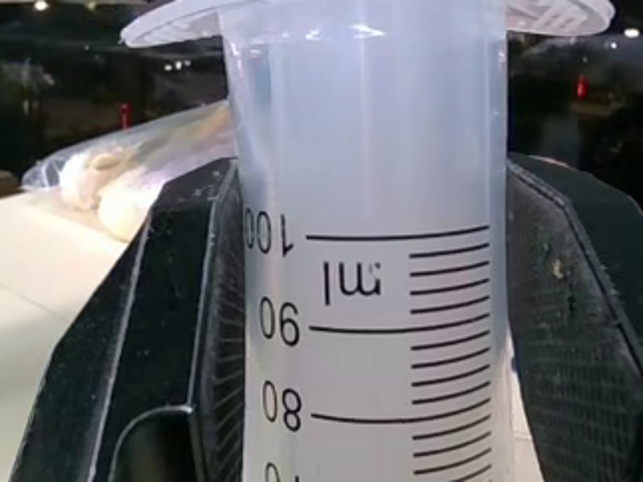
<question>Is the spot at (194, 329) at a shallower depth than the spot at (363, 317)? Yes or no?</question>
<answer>Yes</answer>
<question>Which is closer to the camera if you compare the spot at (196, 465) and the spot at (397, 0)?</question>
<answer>The spot at (196, 465)</answer>
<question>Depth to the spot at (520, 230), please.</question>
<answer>0.094m</answer>
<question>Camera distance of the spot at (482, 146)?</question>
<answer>0.089m</answer>
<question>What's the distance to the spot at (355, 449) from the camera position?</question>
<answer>0.093m</answer>
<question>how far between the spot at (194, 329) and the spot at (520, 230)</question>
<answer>0.044m</answer>
